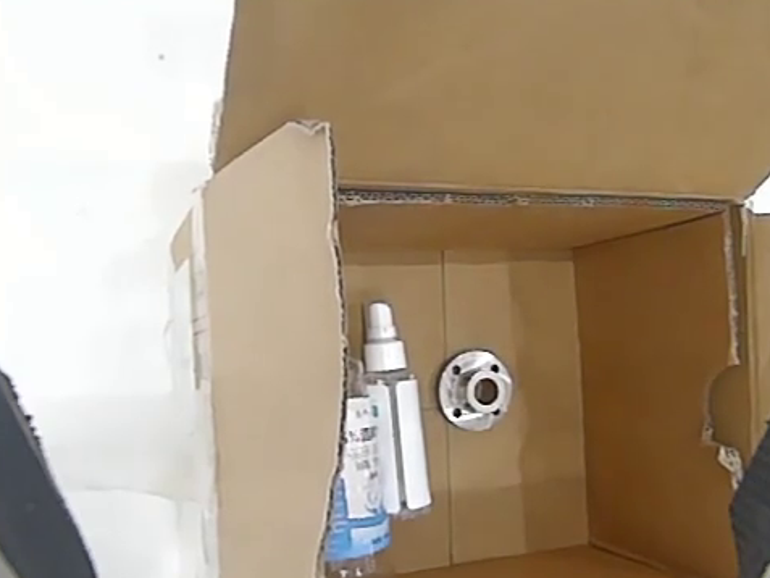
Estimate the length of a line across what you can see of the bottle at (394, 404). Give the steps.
Real size ≈ 13.7 cm
Opposite edges: (376, 303), (414, 514)
Size in the image = √((414 - 376)² + (514 - 303)²) = 214 px
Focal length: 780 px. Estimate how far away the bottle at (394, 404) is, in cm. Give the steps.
Depth = focal length × real size / size in the image = 780 × 13.7 / 214 = 49.9 cm
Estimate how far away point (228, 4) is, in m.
0.49
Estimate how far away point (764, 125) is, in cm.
39.1
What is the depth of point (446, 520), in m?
0.54
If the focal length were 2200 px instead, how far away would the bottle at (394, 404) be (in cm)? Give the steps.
Depth = focal length × real size / size in the image = 2200 × 13.7 / 214 = 140.8 cm
